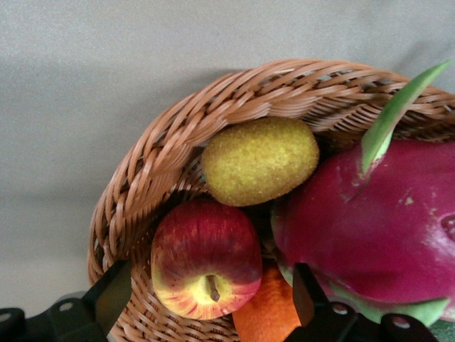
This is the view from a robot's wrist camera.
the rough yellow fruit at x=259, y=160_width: 44 mm
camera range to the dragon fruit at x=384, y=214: 125 mm
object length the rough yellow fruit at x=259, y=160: 64 mm
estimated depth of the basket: 127 mm
